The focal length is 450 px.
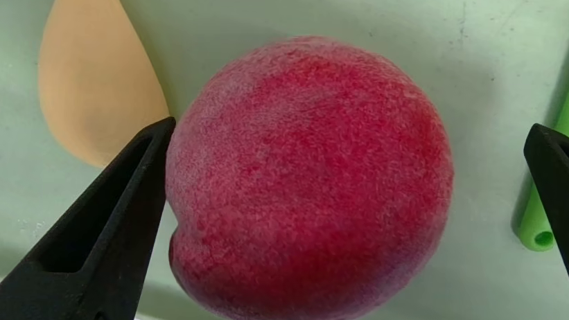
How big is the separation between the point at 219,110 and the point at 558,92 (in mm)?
114

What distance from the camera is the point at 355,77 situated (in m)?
0.084

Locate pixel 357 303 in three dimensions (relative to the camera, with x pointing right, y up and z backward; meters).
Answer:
(0.015, -0.029, -0.089)

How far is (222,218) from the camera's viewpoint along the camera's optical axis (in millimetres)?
84

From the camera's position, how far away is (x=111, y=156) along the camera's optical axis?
5.95 inches

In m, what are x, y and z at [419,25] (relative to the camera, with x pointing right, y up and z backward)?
(0.042, 0.041, -0.135)

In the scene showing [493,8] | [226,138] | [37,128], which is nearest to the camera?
[226,138]

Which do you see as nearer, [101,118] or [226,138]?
[226,138]

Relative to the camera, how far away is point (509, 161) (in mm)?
145

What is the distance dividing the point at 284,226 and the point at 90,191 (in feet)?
0.131

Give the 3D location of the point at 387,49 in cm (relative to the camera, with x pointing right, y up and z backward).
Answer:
(3.2, 3.4, -13.8)

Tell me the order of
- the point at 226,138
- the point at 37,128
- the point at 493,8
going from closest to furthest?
1. the point at 226,138
2. the point at 493,8
3. the point at 37,128

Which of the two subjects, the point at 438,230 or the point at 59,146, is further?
the point at 59,146

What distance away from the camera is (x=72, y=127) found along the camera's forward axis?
148mm

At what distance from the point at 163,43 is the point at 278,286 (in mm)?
91

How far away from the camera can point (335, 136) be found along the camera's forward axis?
0.083 metres

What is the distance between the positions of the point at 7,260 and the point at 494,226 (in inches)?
6.89

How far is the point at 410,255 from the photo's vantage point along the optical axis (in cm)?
8.9

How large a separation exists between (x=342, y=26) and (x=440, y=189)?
0.068 meters

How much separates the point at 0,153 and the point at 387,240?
0.454 feet

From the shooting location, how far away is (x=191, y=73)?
14.5 cm

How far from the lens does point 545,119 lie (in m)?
0.140

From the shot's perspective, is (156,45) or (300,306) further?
(156,45)
